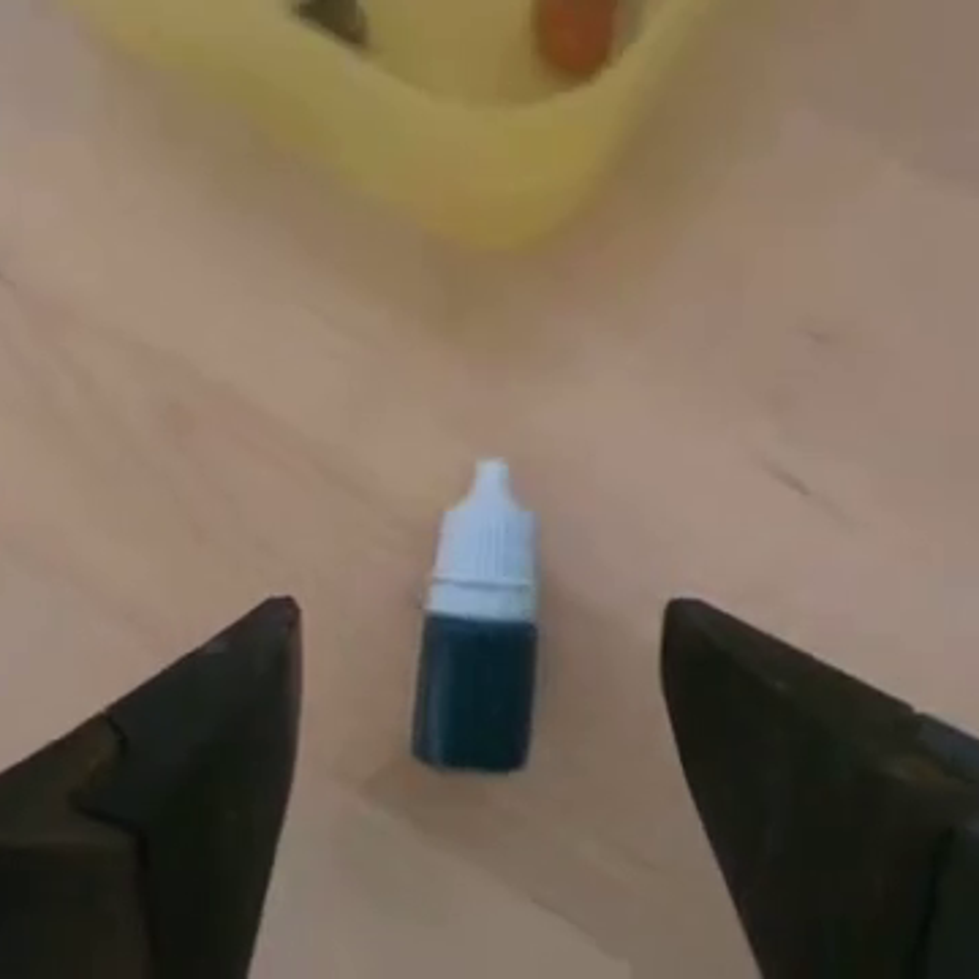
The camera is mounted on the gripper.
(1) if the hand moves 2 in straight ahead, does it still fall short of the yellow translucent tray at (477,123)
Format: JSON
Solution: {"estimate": true}
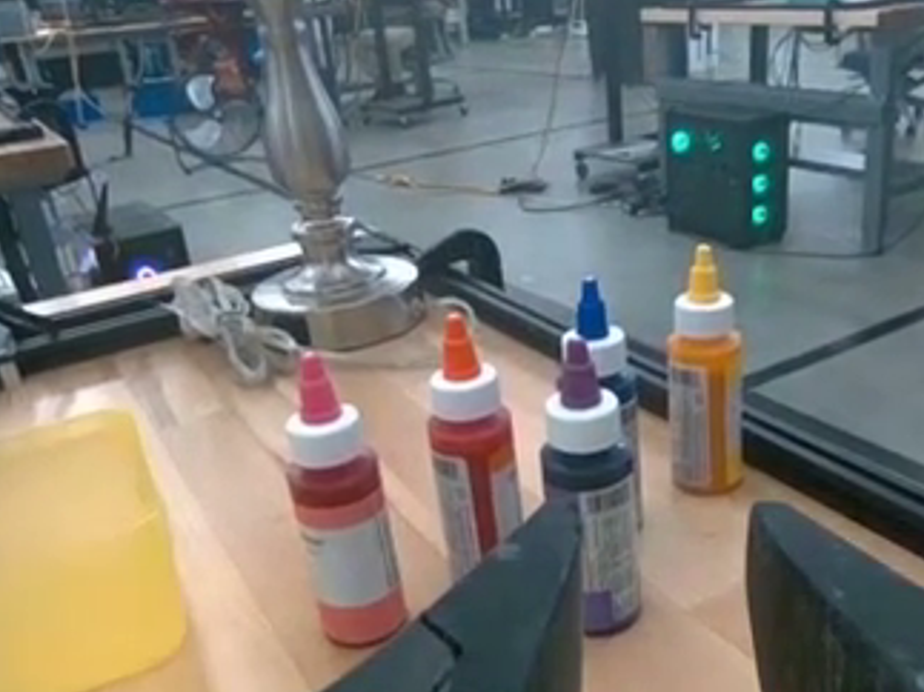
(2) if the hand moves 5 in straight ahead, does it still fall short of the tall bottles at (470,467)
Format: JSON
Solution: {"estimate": true}
